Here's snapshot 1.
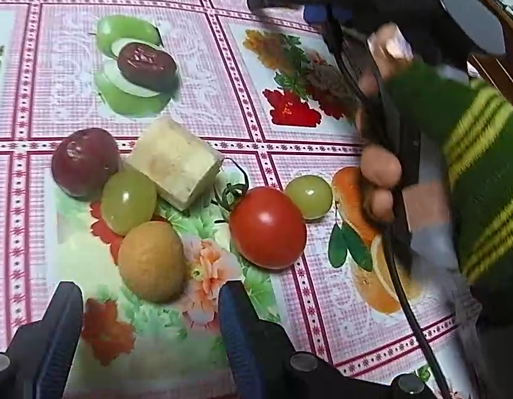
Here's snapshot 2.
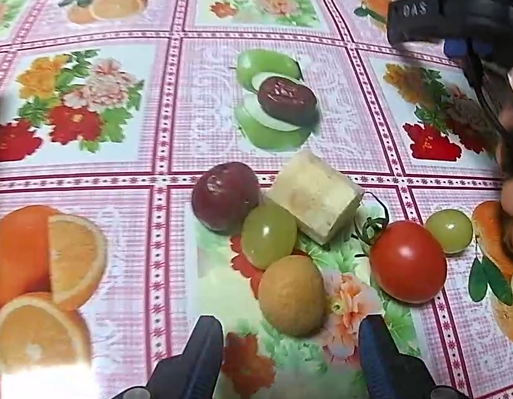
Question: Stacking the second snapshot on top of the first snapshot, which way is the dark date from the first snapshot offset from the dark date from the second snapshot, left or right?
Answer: Left

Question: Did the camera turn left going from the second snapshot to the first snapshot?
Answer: No

